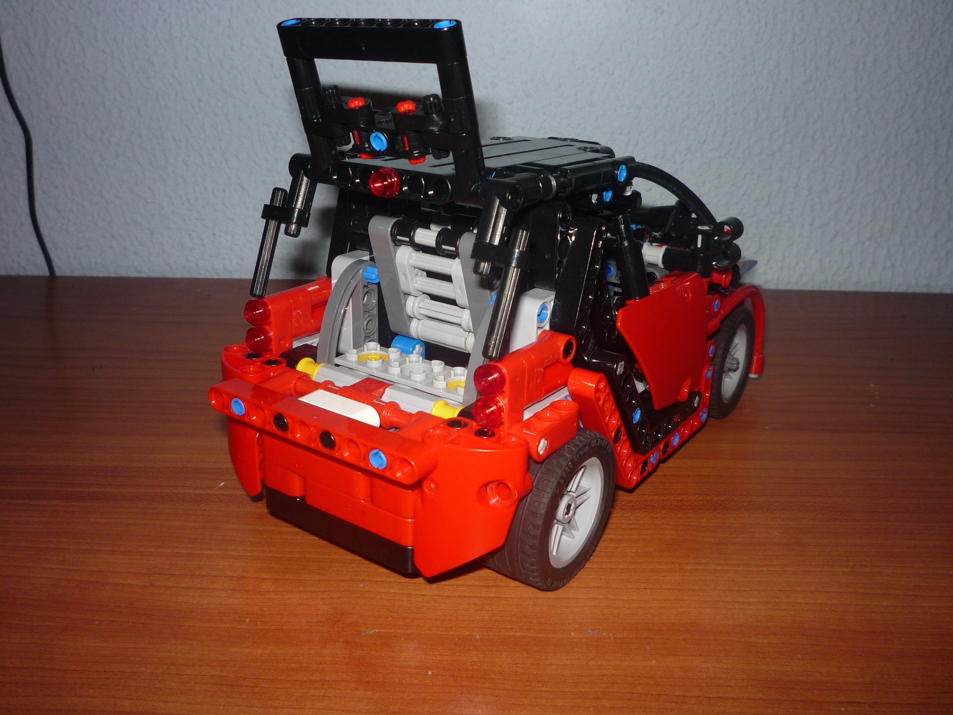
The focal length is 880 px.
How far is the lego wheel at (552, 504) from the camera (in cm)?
23.6
